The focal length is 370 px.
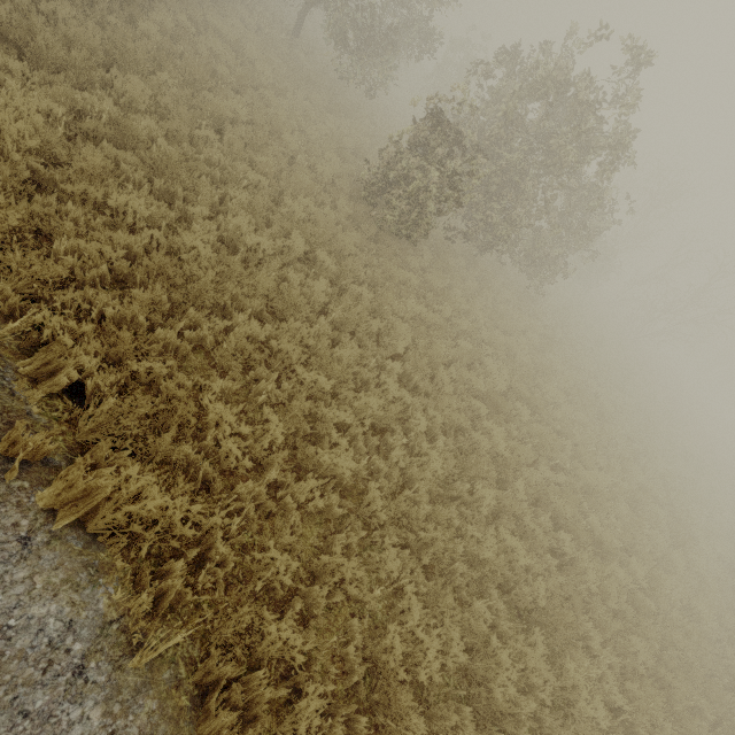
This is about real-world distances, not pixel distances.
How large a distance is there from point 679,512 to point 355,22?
80.1ft

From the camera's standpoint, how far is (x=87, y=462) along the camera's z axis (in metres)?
3.12

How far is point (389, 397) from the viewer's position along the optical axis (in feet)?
21.7

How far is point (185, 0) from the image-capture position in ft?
38.8

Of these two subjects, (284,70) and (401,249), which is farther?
(284,70)

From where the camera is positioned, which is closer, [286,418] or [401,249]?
[286,418]

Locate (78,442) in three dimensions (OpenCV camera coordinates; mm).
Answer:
(-2915, 759, 3709)

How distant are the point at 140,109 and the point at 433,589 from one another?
10455 millimetres

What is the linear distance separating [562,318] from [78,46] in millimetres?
21358

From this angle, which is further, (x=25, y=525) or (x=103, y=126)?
(x=103, y=126)

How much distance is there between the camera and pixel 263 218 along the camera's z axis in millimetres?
8320

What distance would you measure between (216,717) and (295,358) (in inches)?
158

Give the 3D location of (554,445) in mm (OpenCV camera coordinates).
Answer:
(4650, 1931, 9156)

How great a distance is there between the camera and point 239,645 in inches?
130

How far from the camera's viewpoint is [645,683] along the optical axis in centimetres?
611

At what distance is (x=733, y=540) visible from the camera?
14844mm

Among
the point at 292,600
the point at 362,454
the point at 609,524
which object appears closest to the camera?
the point at 292,600

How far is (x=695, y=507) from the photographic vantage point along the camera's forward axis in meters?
15.1

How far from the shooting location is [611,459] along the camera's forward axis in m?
11.7

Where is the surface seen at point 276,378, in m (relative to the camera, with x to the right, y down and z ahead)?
(-1.35, 0.16, 5.43)

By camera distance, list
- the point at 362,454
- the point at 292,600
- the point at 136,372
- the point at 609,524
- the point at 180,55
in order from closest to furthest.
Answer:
the point at 292,600, the point at 136,372, the point at 362,454, the point at 609,524, the point at 180,55

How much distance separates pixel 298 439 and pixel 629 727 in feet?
23.3

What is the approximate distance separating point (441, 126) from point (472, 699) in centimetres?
1182
